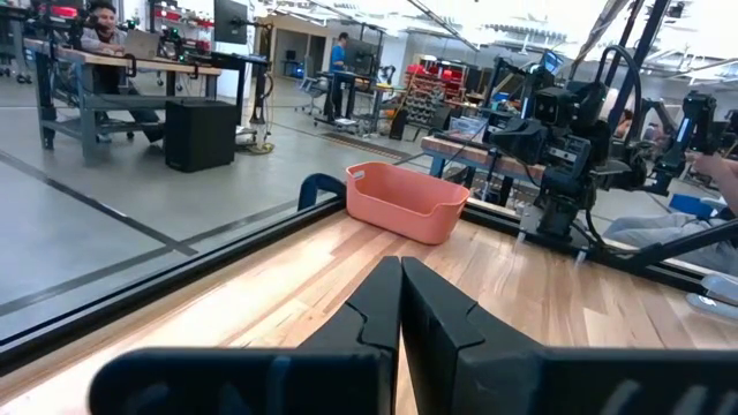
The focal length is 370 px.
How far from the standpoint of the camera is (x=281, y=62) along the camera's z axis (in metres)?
5.492

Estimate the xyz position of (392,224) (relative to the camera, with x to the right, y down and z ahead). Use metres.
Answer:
(0.035, 0.022, 0.615)

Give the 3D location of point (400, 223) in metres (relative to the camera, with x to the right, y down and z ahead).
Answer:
(0.047, 0.020, 0.608)

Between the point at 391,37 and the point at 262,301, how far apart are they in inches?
211.26

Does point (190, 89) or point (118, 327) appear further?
point (190, 89)

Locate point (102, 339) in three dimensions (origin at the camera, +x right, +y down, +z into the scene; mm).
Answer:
(-220, 105, 302)

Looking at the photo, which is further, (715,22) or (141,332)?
(715,22)

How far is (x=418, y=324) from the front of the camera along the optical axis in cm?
8.2

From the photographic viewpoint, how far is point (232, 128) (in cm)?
344.7

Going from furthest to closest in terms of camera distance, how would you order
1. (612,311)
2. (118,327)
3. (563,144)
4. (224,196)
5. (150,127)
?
(150,127), (224,196), (563,144), (612,311), (118,327)

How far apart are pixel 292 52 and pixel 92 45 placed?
116.93 inches

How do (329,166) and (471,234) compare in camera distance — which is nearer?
(471,234)

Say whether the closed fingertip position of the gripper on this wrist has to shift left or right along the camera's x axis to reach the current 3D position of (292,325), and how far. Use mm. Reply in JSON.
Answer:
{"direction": "left", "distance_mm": 88}

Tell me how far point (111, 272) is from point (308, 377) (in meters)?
2.091

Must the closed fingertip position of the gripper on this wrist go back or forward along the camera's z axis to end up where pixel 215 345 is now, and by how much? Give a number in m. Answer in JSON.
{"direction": "forward", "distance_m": 0.212}

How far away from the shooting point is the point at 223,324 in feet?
1.137

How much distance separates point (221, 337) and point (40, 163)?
333.4cm

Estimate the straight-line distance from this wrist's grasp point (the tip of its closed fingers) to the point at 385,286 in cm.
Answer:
2.7

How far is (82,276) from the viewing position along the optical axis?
5.440 ft

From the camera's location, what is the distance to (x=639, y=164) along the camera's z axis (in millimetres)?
541

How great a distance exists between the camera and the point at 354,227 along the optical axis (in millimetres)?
617

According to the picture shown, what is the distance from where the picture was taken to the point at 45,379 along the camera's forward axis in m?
0.261

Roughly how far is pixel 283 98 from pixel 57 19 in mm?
2905

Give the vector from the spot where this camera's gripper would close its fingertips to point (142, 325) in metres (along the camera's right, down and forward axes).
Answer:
(-0.211, 0.082, 0.216)

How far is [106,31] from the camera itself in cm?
291.6

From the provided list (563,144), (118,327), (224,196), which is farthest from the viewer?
(224,196)

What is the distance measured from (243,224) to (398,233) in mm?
2011
